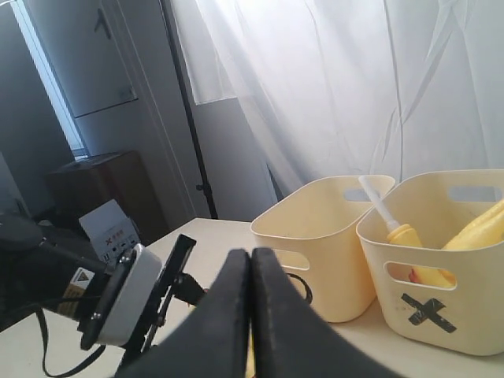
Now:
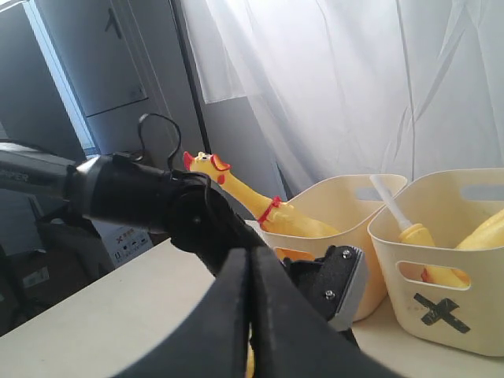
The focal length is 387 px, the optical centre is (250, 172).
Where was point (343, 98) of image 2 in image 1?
[333, 100]
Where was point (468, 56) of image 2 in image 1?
[454, 59]
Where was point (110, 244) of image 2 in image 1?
[99, 246]
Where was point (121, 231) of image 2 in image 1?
[111, 232]
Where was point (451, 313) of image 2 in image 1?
[438, 312]
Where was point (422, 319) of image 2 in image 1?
[409, 319]
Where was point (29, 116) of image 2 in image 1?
[17, 117]
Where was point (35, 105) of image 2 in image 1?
[23, 105]
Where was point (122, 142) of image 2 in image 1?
[112, 143]
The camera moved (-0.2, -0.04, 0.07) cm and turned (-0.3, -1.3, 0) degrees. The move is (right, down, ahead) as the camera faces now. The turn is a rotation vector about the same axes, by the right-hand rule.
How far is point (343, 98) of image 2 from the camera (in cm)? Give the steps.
Match in image 1: (333, 100)
Lens distortion: small
Without the rotation = (333, 100) rotated by (0.3, 1.3, 0) degrees = (342, 98)
Disparity in x = 342 - 343 = -1 px, too small to triangulate
Estimated depth ≈ 90.6 cm
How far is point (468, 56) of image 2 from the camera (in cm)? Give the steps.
Match in image 1: (454, 59)
Lens distortion: small
Without the rotation = (454, 59) rotated by (0.3, 1.3, 0) degrees = (466, 55)
Disparity in x = 466 - 468 = -2 px, too small to triangulate
Estimated depth ≈ 69.2 cm
